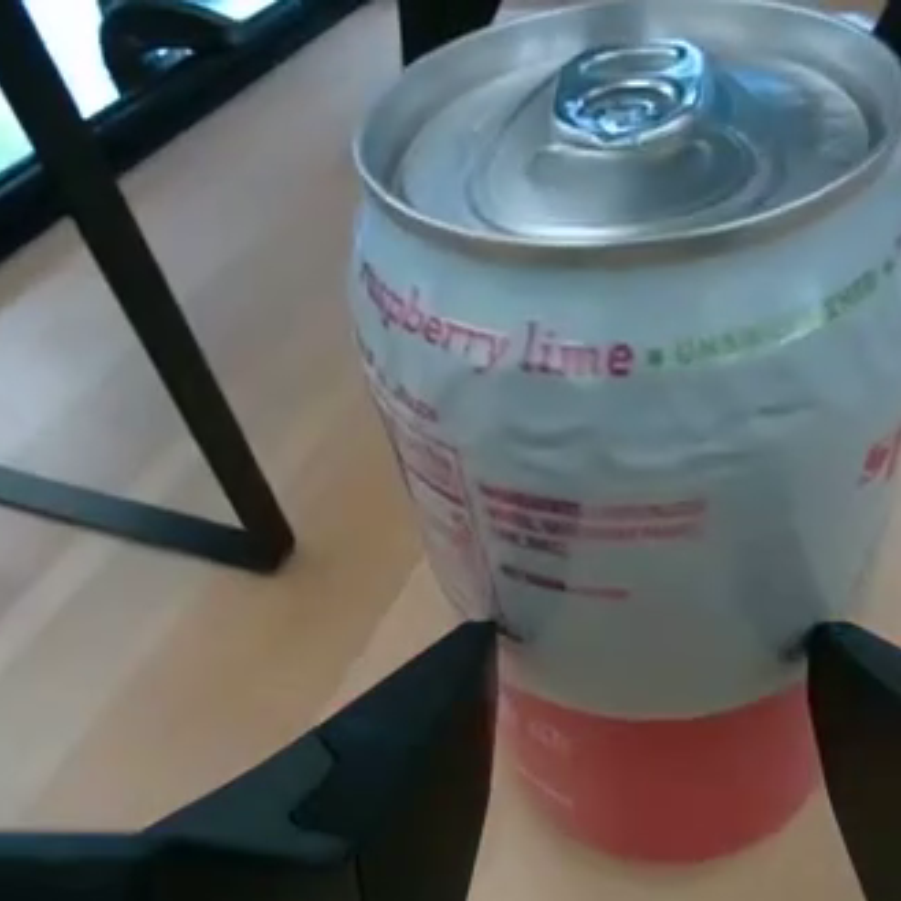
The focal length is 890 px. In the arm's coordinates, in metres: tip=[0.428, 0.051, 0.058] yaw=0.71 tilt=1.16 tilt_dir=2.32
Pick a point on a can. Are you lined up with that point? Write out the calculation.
Can: pixel (642, 412)
Spot straight below the gripper: (651, 657)
Offset right in the picture ≈ 0.000 m
Offset up in the picture ≈ -0.003 m
Picture right, in the arm's axes = (cos(yaw), sin(yaw)) = (cos(0.71), sin(0.71)) = (0.758, 0.652)
Picture up, in the arm's axes = (-sin(yaw), cos(yaw)) = (-0.652, 0.758)
Move = offset right × picture right + offset up × picture up = 0.000 × (0.758, 0.652) + (-0.003) × (-0.652, 0.758) = (0.002, -0.002) m
Goal = tip + move = (0.428, 0.051) + (0.002, -0.002) = (0.430, 0.049) m
Length of the move = √(0.002² + (-0.002)²) = 0.003 m
Lined up (within 0.02 m)? 0.003 < 0.02, so yes
